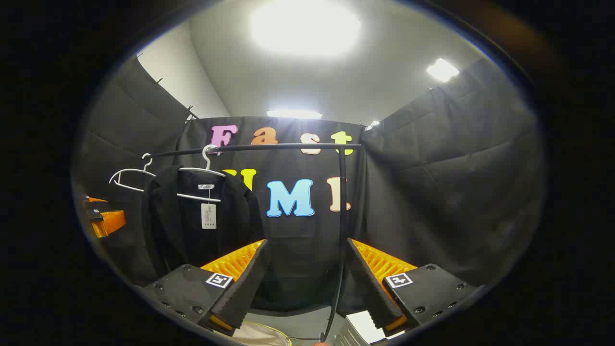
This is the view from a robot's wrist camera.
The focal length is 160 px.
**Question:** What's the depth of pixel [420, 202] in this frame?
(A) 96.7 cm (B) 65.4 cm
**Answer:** B

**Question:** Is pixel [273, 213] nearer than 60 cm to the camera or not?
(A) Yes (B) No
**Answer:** B

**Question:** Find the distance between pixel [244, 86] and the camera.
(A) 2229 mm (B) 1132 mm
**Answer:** A

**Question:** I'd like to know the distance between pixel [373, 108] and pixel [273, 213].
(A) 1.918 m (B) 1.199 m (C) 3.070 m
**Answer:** C

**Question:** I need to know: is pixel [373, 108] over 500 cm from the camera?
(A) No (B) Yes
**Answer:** A

